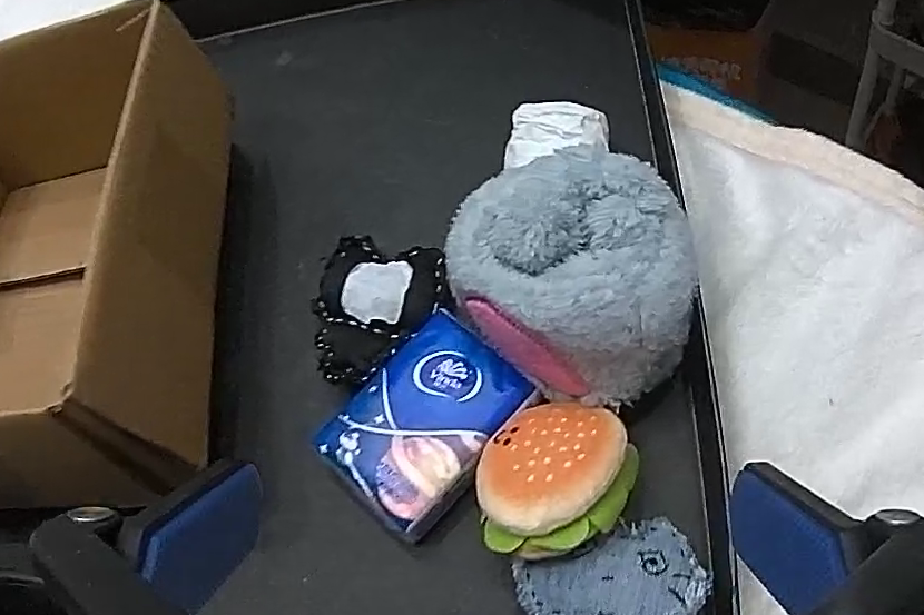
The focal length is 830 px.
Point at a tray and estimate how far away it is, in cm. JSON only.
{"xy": [651, 116], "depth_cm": 35.2}
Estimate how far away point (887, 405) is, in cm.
27.4
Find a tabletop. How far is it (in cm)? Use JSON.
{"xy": [920, 315], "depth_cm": 28.6}
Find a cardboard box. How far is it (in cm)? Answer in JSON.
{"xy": [28, 269], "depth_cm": 36.8}
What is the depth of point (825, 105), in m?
0.818
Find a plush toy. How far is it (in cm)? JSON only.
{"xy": [573, 260], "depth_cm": 26.5}
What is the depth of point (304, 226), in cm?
36.4
